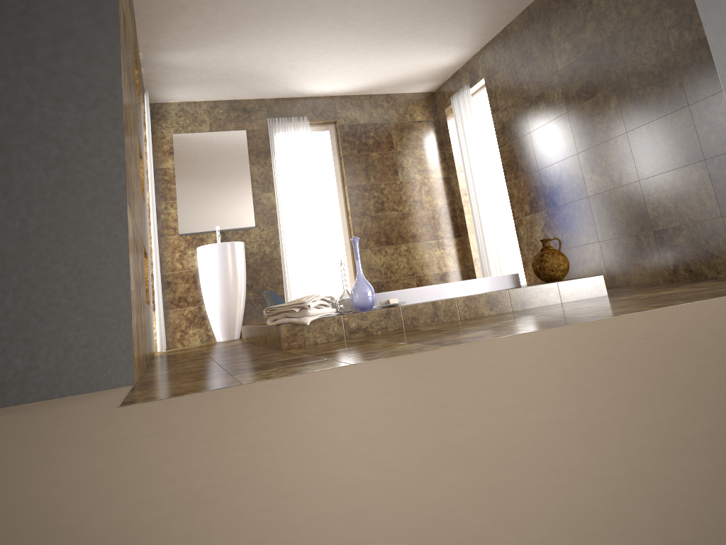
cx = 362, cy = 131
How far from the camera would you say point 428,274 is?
22.3 ft

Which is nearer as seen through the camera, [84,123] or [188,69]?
[84,123]

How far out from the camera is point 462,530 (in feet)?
1.59

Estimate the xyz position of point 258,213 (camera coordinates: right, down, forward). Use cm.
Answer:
(-111, 87, 648)

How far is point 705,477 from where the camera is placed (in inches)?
20.5

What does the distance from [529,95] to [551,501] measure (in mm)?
5276

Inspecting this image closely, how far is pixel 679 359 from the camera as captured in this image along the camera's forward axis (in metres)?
1.12

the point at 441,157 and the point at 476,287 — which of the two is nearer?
the point at 476,287

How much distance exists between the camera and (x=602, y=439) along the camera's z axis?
2.23 ft

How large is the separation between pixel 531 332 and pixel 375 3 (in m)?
3.47

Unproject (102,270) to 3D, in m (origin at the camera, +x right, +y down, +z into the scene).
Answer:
(-1.03, 0.55, 2.42)

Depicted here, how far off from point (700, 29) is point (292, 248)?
429cm

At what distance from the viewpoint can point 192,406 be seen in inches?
58.1

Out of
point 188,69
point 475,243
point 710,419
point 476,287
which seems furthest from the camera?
point 475,243

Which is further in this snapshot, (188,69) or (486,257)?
(486,257)

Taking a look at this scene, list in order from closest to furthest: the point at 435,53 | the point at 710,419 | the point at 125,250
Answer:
the point at 710,419
the point at 125,250
the point at 435,53

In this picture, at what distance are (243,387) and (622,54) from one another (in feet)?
12.2

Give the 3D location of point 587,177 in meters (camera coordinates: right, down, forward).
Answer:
(1.78, 0.36, 4.87)

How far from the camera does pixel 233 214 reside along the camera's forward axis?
640 centimetres

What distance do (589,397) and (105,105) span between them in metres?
2.28

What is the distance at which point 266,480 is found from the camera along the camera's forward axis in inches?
28.2

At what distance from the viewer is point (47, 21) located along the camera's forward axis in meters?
2.65

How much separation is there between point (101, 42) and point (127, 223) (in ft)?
2.65
